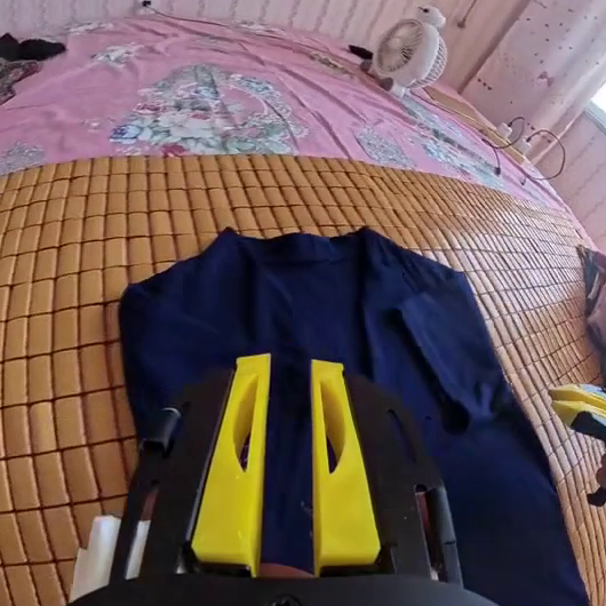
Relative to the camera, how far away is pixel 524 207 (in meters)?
0.714

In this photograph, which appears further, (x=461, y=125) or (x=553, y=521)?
(x=461, y=125)

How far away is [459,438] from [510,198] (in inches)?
27.54

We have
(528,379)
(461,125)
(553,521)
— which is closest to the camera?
(553,521)

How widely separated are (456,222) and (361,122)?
0.968ft

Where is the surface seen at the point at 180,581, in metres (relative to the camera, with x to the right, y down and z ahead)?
(-0.022, 0.049, 0.041)

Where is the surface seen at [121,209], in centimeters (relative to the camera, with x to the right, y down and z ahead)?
(-19.2, -10.6, 31.1)

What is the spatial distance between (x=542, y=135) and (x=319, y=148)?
148.7 cm

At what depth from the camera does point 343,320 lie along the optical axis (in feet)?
1.010

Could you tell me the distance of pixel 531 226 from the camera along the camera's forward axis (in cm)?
65.5

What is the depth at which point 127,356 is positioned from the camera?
8.49 inches

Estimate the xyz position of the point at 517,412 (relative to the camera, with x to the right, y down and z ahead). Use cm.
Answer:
(25.2, 11.7, 31.1)

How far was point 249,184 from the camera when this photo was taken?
39.3 centimetres

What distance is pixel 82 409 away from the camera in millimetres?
193

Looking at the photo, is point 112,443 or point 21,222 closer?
point 112,443

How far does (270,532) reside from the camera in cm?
18.2

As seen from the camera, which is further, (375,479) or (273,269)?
(273,269)

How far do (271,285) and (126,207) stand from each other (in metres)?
0.187

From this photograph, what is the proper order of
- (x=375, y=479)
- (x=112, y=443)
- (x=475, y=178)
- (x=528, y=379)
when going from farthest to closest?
(x=475, y=178)
(x=528, y=379)
(x=112, y=443)
(x=375, y=479)

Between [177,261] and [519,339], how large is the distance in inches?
17.79

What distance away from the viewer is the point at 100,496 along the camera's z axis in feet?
0.537

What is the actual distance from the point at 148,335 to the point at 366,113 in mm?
680

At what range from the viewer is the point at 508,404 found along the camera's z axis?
31.3 centimetres
